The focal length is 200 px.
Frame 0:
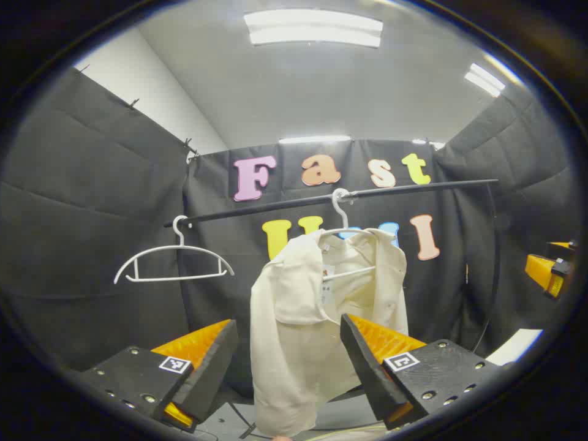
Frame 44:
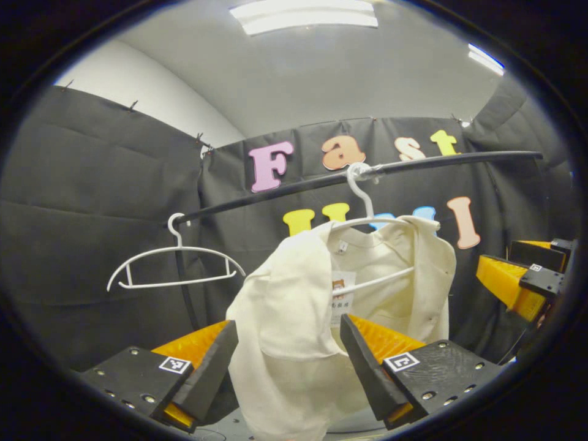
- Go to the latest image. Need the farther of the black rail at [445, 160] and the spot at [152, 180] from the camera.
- The spot at [152, 180], I'd say.
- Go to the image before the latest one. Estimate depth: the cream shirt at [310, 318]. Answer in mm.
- 268 mm or so.
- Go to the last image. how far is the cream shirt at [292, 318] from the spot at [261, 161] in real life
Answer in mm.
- Approximately 1099 mm.
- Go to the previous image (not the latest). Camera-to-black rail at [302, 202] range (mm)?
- Close to 443 mm.
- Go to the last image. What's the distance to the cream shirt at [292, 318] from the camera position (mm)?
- About 173 mm.
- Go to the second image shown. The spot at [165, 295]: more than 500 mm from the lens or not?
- Yes
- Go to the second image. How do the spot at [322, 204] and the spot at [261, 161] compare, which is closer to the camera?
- It's the spot at [322, 204].
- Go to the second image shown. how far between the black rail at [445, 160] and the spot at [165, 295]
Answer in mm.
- Roughly 1105 mm.
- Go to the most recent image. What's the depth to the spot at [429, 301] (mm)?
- 230 mm or so.
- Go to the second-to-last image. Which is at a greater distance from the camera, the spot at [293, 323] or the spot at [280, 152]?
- The spot at [280, 152] is more distant.
